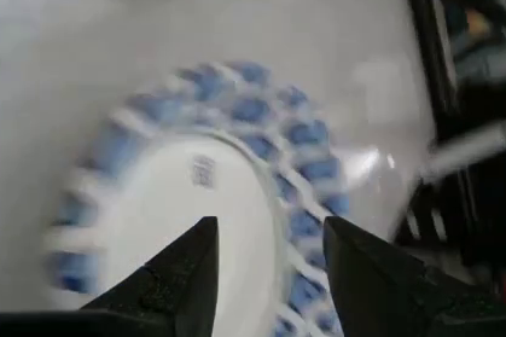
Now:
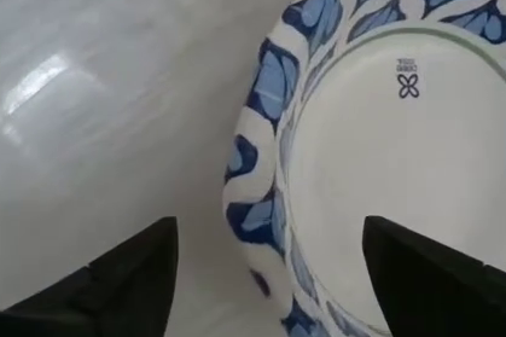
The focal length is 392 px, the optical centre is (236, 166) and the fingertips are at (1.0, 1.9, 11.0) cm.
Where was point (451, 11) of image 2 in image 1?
[243, 131]
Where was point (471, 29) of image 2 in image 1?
[254, 147]
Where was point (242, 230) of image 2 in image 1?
[58, 277]
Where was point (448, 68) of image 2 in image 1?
[234, 171]
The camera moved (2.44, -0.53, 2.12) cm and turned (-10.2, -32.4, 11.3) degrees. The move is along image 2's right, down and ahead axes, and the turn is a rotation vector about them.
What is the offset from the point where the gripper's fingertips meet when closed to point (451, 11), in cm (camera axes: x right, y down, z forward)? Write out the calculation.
Same point in image 1: (243, 131)
Lens distortion: small, but the parallax is too slight for a reliable depth
Depth: about 14.7 cm
Right of the camera = (x - centre x) * depth / focal length = (451 - 236) * 14.7 / 392 = 8.1 cm
Down from the camera = (y - centre y) * depth / focal length = (11 - 166) * 14.7 / 392 = -5.8 cm
Offset = (right, down, depth) - fingertips = (8.1, -5.8, 14.7) - (1.0, 1.9, 11.0) = (7.1, -7.7, 3.7) cm
If I closed now, would that point be between the fingertips? no
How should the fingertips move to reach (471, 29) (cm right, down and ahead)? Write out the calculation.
Same point in image 1: (254, 147)
Lens distortion: small, but the parallax is too slight for a reliable depth
Depth: about 14.9 cm
Right of the camera = (x - centre x) * depth / focal length = (471 - 236) * 14.9 / 392 = 8.9 cm
Down from the camera = (y - centre y) * depth / focal length = (29 - 166) * 14.9 / 392 = -5.2 cm
Offset = (right, down, depth) - fingertips = (8.9, -5.2, 14.9) - (1.0, 1.9, 11.0) = (7.9, -7.1, 3.9) cm
If I closed now, would that point be between the fingertips? no
